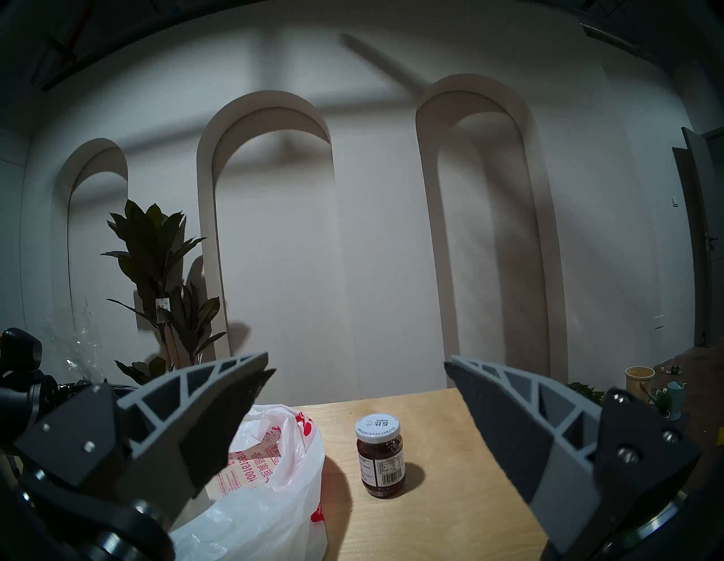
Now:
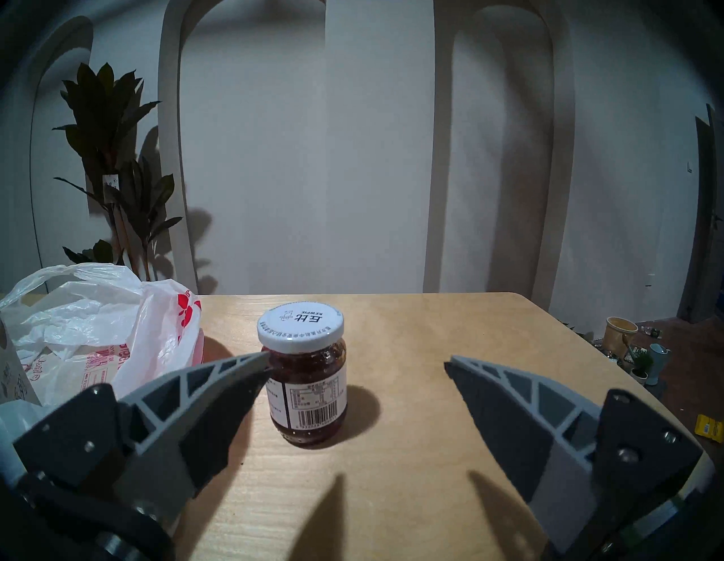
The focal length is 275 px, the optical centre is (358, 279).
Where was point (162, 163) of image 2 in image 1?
[207, 287]
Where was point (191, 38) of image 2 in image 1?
[222, 177]
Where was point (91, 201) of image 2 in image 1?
[141, 319]
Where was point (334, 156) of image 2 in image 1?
[353, 269]
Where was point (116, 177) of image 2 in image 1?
[167, 300]
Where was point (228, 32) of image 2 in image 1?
[253, 172]
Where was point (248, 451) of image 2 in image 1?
[353, 504]
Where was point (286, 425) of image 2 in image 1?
[375, 485]
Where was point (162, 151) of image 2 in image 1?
[207, 276]
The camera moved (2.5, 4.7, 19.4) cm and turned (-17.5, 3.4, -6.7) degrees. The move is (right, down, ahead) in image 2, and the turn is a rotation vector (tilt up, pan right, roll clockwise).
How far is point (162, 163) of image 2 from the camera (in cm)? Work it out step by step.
In image 1: (207, 287)
Lens distortion: too large to triangulate
Depth ≈ 119.5 cm
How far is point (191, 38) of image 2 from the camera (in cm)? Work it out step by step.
In image 1: (222, 177)
Lens distortion: too large to triangulate
Depth ≈ 115.8 cm
